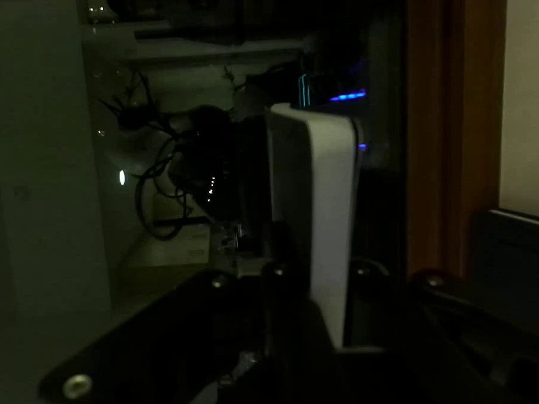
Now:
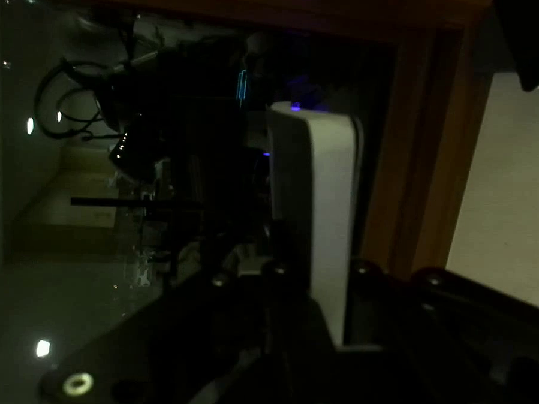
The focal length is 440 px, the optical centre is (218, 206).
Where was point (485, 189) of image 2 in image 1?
[523, 42]
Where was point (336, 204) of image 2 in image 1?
moved
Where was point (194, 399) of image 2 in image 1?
on the gripper
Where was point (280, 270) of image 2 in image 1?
on the gripper
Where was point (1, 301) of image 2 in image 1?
hidden
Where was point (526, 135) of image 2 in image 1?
out of view
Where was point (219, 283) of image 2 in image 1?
on the gripper
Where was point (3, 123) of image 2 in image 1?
[99, 178]
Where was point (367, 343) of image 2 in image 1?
on the gripper
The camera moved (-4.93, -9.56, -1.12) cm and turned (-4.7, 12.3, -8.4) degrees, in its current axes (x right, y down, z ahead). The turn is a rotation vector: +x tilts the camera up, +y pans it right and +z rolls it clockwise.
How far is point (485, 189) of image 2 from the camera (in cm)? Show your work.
Same point in image 1: (523, 42)
Lens distortion: small
With the camera's turn undone = (523, 42) rotated by (4.7, -12.3, 8.4) degrees = (426, 58)
Shift in y = 58 - 189 = -131 px
Pixels from centre = 58 - 206 = -148 px
Depth = (focal length * move down - pixels from centre * move ahead) / shift = (440 * (-9.56) - (-148) * (-1.12)) / (-131) = (-4206.4 - 165.76) / (-131) = -4372.16 / (-131) = 33.4 cm
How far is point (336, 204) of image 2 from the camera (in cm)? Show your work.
Same point in image 1: it moved, so can't triangulate
Estimated depth: about 11.3 cm
